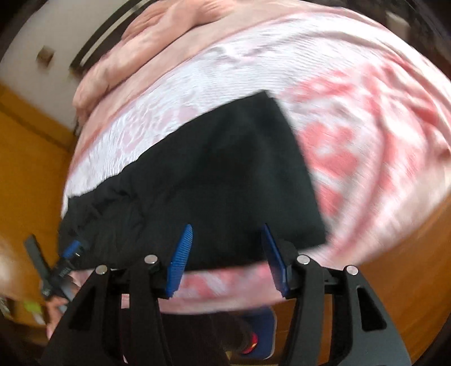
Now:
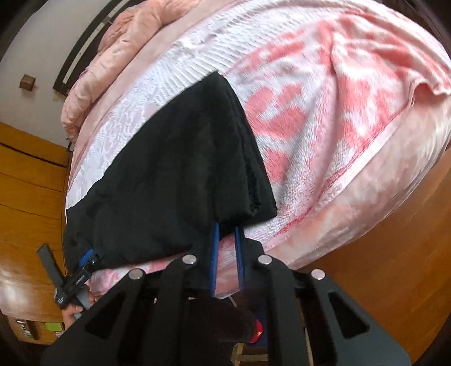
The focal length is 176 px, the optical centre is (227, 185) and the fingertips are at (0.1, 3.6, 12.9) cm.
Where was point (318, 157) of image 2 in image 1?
[363, 199]
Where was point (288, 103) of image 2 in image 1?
[341, 145]
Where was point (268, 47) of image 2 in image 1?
[320, 80]
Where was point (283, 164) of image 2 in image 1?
[335, 200]
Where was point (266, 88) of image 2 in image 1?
[320, 123]
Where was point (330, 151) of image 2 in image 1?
[372, 195]
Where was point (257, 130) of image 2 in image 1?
[311, 163]
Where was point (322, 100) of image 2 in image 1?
[371, 149]
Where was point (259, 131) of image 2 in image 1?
[313, 165]
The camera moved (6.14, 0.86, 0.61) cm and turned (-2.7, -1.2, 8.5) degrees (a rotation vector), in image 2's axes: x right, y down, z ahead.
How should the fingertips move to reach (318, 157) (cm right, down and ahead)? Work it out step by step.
Same point in image 1: (363, 199)
Lens distortion: too large to triangulate
Depth by eye ≈ 11.8 cm
Right of the camera ≈ 6.9 cm
Down from the camera ≈ -2.1 cm
Offset = (right, down, depth) − fingertips = (6.9, -2.1, 11.8) − (0.1, 3.6, 12.9) = (6.8, -5.7, -1.1) cm
Between the fingers? no
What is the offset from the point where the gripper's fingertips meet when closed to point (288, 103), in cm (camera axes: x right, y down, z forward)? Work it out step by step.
Same point in image 1: (341, 145)
Lens distortion: too large to triangulate
Depth by eye ≈ 14.6 cm
Right of the camera ≈ 5.9 cm
Down from the camera ≈ -7.8 cm
Offset = (right, down, depth) − fingertips = (5.9, -7.8, 14.6) − (0.1, 3.6, 12.9) = (5.8, -11.4, 1.7) cm
Between the fingers? no
